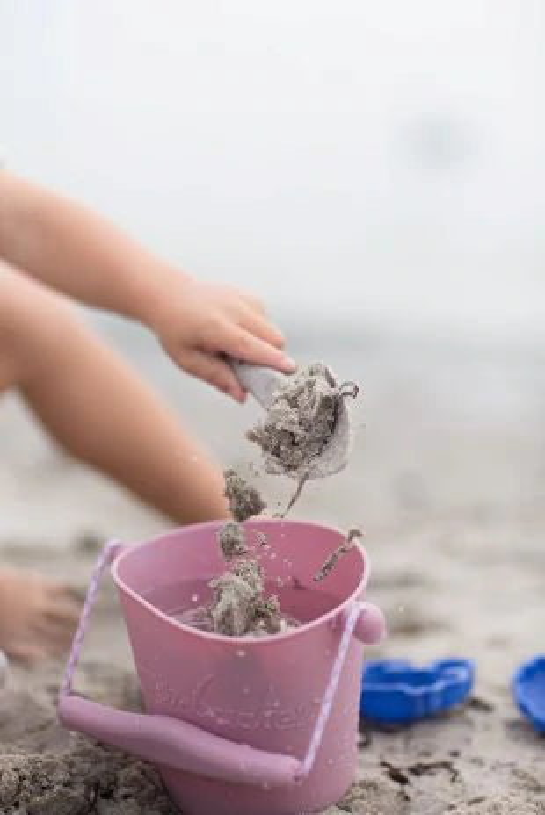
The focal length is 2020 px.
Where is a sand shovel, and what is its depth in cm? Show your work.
Pixel: (340, 431)
Edge pixels: (229, 360), (347, 462)
Span in the image = √((347 - 229)² + (462 - 360)²) = 156 px
Physical span ≈ 9.1 cm
Depth = focal length · physical span / span in the image = 2020 · 9.1 / 156 = 117.8 cm
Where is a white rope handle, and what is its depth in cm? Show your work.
Pixel: (329, 694)
Edge pixels: (301, 780), (357, 603)
Span in the image = √((357 - 301)² + (780 - 603)²) = 186 px
Physical span ≈ 10.1 cm
Depth = focal length · physical span / span in the image = 2020 · 10.1 / 186 = 109.7 cm
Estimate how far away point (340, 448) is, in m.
1.172
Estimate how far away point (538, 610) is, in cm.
151.2
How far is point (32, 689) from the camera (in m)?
1.344
